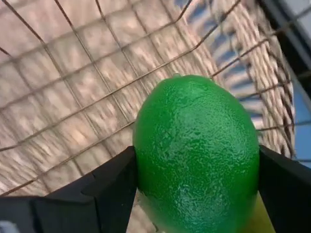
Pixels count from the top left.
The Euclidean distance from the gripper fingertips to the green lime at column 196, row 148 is 1.1 inches.
